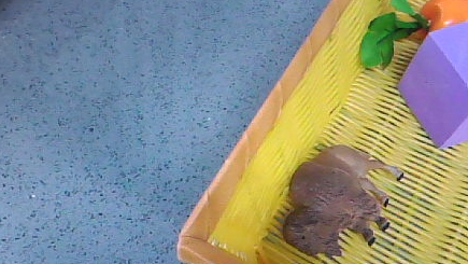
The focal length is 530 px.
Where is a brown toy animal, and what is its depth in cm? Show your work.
Location: (335, 197)
Endpoints: (290, 189), (382, 215)
Span in the image = √((382 - 290)² + (215 - 189)²) = 96 px
Real span ≈ 5.6 cm
Depth = focal length · real span / span in the image = 530 · 5.6 / 96 = 30.9 cm
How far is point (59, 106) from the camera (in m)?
0.378
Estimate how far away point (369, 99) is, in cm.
39.3
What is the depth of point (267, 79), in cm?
40.5
